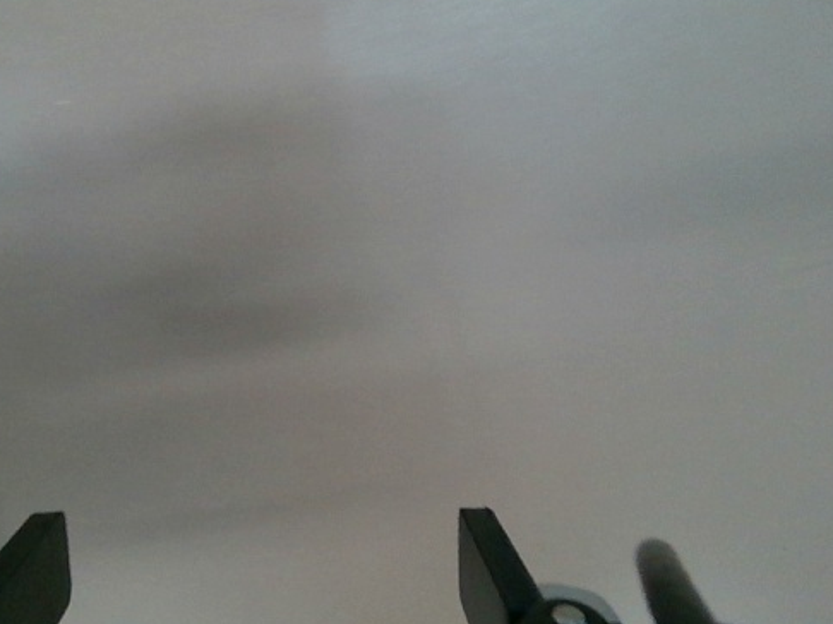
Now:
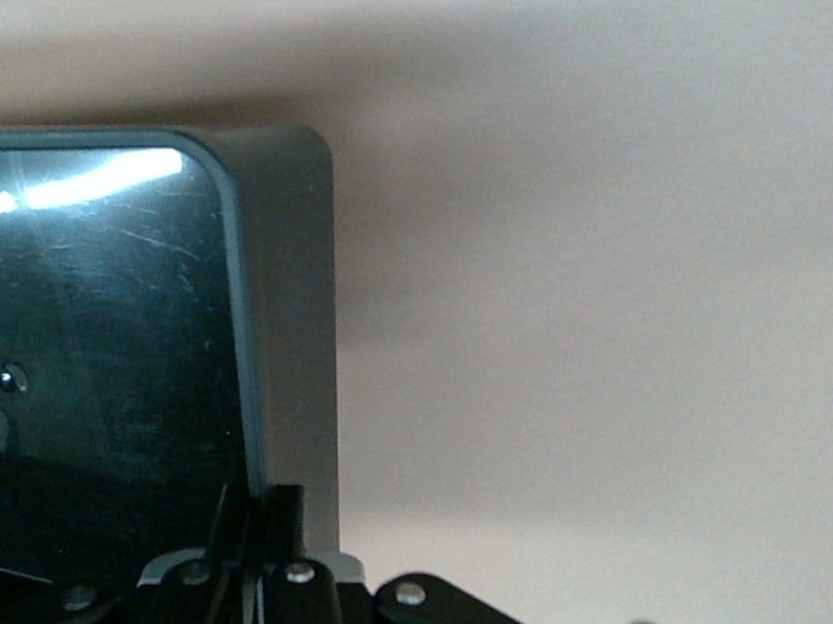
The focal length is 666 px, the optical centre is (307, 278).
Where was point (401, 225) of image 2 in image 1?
[821, 189]
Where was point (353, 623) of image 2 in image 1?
on the gripper
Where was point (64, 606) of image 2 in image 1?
on the gripper
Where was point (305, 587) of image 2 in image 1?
on the gripper
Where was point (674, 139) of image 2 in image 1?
out of view
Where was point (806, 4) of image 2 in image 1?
out of view
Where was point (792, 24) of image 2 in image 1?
out of view
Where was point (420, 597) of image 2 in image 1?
on the gripper
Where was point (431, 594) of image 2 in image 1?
on the gripper
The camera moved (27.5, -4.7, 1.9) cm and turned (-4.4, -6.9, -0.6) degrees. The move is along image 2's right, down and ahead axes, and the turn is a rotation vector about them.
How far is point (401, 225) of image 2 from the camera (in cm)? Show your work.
Match in image 1: (821, 189)
Lens distortion: small
Without the rotation = (821, 189) rotated by (4.4, 6.9, 0.6) degrees = (973, 130)
Shift in x = 973 − 401 = 572 px
Pixels from centre = 973 − 307 = 666 px
Depth = (focal length × move right − pixels from centre × move ahead) ÷ shift = (666 × 27.5 − 666 × 1.9) ÷ 572 = (18315 − 1265.4) ÷ 572 = 17049.6 ÷ 572 = 29.8 cm
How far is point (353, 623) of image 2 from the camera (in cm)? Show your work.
Match in image 1: it moves with the camera, so can't triangulate
Estimated depth ≈ 11.0 cm
